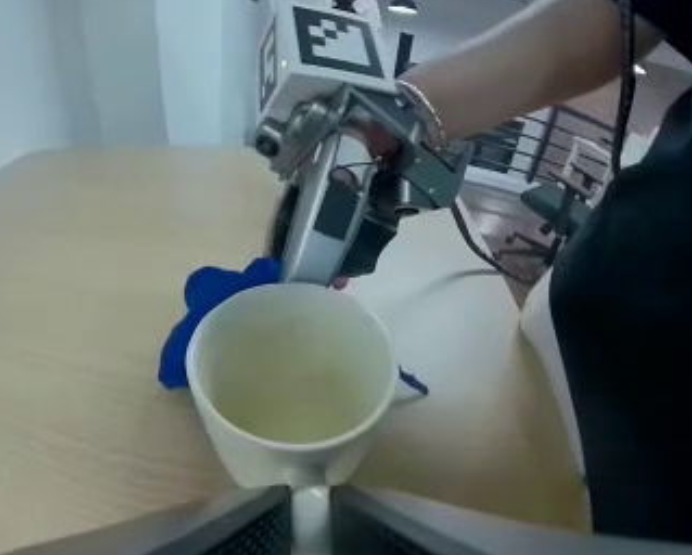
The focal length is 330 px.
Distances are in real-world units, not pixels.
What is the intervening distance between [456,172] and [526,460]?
8.09 inches

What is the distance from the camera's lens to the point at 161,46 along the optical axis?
2.417 ft

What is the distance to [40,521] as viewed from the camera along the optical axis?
106 mm

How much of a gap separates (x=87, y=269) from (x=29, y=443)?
7.52 inches

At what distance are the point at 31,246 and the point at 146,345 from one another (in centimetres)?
25.8

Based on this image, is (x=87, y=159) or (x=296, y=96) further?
(x=87, y=159)

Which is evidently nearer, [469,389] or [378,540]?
[378,540]

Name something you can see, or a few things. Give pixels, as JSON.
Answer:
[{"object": "mug", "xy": [291, 384]}, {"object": "cloth", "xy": [213, 300]}]

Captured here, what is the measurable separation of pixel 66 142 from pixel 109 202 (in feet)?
2.015

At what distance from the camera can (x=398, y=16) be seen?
239.7 cm

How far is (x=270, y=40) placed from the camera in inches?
6.92

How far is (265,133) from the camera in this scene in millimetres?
206

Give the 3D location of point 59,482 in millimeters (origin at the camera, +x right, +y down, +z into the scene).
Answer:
(-168, 120, 127)

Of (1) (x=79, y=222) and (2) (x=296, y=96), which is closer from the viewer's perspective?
(2) (x=296, y=96)

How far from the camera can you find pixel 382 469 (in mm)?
179

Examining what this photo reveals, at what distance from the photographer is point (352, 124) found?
17.8 cm

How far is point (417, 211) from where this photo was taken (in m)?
0.223

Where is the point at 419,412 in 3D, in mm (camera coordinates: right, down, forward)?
(53, 93, 215)
